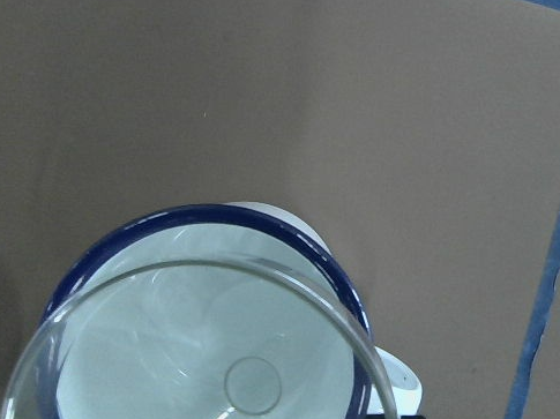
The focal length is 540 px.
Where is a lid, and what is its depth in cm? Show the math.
Pixel: (222, 368)
Endpoints: (29, 344), (371, 344)
Apparent size = 371 − 29 = 342 px
Physical size ≈ 11.7 cm
Depth = focal length × physical size ÷ apparent size = 540 × 11.7 ÷ 342 = 18.5 cm
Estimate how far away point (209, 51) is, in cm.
27.5
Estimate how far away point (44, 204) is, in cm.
26.9
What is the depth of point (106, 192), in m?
0.271
